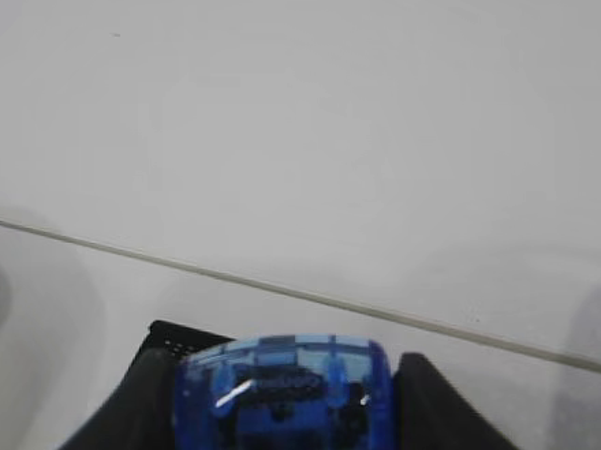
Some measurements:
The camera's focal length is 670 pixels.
Estimate the real-world distance between the blue pencil sharpener seen at column 284, row 441 and the point at column 313, row 317. Roughly is fine.

The blue pencil sharpener seen at column 284, row 441 and the point at column 313, row 317 are 18 centimeters apart.

Which is more close to camera, the point at column 202, row 180 or the blue pencil sharpener seen at column 284, row 441?

Between the point at column 202, row 180 and the blue pencil sharpener seen at column 284, row 441, the one closer to the camera is the blue pencil sharpener seen at column 284, row 441.

What's the camera's distance to the point at column 15, row 295? Roughly is fine.

Along the camera's viewing axis, the point at column 15, row 295 is 31 centimeters out.

I'd like to know how much farther the point at column 313, row 317 is than the point at column 145, row 434 from where the camera is. Roughly is fine.

The depth offset of the point at column 313, row 317 relative to the point at column 145, row 434 is 20 centimeters.

Determine the distance from the point at column 362, row 404 to the point at column 15, row 295. Roughly is fine.

The direct distance between the point at column 362, row 404 and the point at column 15, row 295 works out to 25 centimeters.

How long would a straight line from the point at column 202, row 180 to the point at column 145, row 434 be? Roughly is fine.

The distance separating the point at column 202, row 180 and the point at column 145, row 434 is roughly 27 centimeters.

Could you tell me how far apart the point at column 435, row 310 and the point at column 548, row 70 really are? Roughly is fine.

The 3D distance between the point at column 435, row 310 and the point at column 548, row 70 comes to 19 centimeters.

I'm trying to tell which is farther from the camera, the point at column 548, row 70 or the point at column 362, row 404.

Depth comparison of the point at column 548, row 70 and the point at column 362, row 404: the farther is the point at column 548, row 70.

